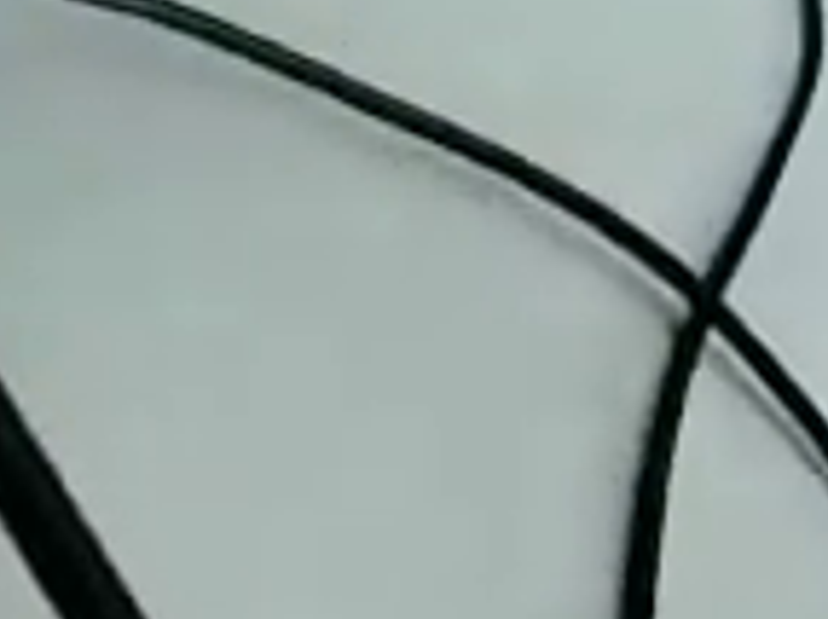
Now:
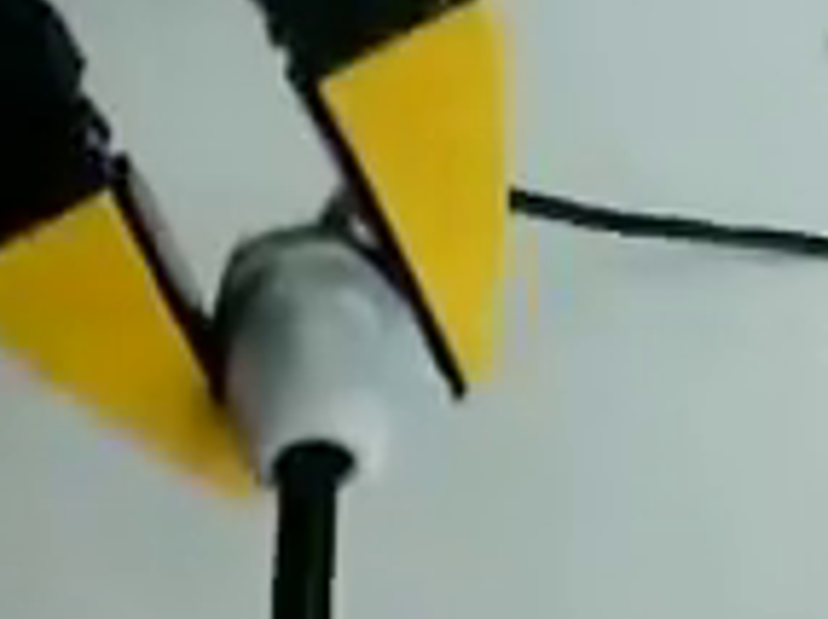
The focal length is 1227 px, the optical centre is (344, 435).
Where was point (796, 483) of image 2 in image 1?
[399, 55]
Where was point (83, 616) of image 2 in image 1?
out of view
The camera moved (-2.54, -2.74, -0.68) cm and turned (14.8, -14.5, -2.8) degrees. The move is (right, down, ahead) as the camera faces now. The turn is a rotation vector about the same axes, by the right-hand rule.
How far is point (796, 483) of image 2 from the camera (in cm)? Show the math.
In image 1: (399, 55)
Lens distortion: too large to triangulate
Estimated depth ≈ 30.4 cm
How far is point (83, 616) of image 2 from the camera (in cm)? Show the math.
In image 1: out of view, so can't triangulate
Estimated depth ≈ 24.6 cm
